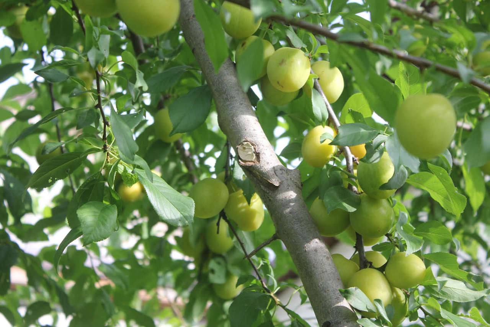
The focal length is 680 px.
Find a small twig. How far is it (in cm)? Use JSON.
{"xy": [262, 246], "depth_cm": 53.6}
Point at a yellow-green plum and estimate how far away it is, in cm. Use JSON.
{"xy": [425, 124], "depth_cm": 37.3}
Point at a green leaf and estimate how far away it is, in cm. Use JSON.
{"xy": [439, 188], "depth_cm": 52.4}
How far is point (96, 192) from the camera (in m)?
0.517
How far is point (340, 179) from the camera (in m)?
0.527
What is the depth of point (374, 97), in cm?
42.7
